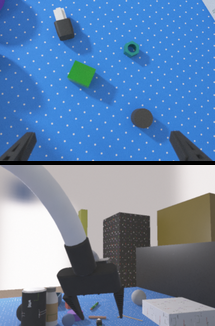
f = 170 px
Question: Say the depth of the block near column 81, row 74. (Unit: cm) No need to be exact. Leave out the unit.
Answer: 17

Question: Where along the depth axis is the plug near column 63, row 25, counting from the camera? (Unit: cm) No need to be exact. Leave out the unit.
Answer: 18

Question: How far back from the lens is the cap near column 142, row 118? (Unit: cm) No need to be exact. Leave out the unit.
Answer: 17

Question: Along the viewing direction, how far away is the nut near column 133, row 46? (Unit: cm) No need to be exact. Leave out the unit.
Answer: 20

